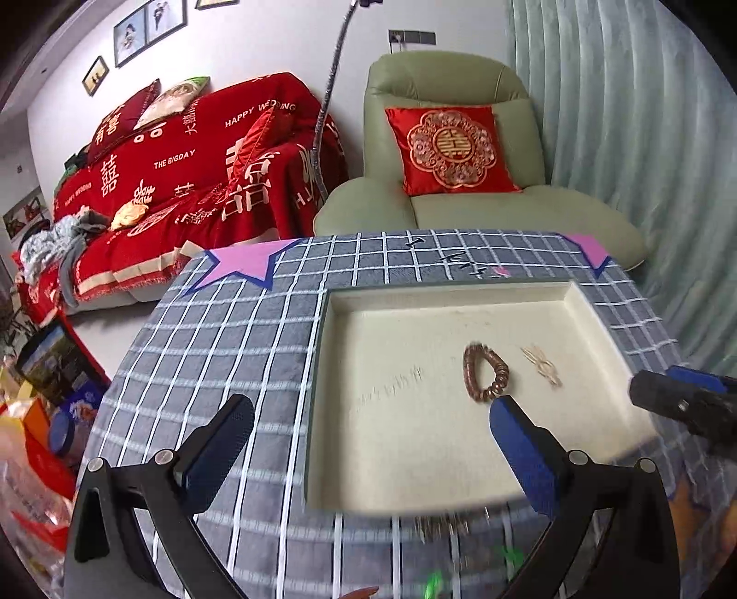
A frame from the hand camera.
[request] Order the spot at [326, 164] and the spot at [219, 398] by distance to the camera: which is closest?
[reply] The spot at [219, 398].
[request] What's the distance to the spot at [393, 257] from the camera position?
[reply] About 0.384 m.
[request] Range to the spot at [563, 361]?
[reply] About 0.237 m.
[request] Depth reading at the spot at [344, 517]?
[reply] About 0.161 m.
[request] If you measured from the camera, would the spot at [408, 191] or the spot at [292, 259] be closer?
[reply] The spot at [292, 259].
[request] What is the Euclidean distance between the spot at [292, 259] and the spot at [219, 398]?
[reply] About 0.236 m.
[request] The spot at [326, 164] to the spot at [563, 361], how far?
[reply] About 1.185 m.
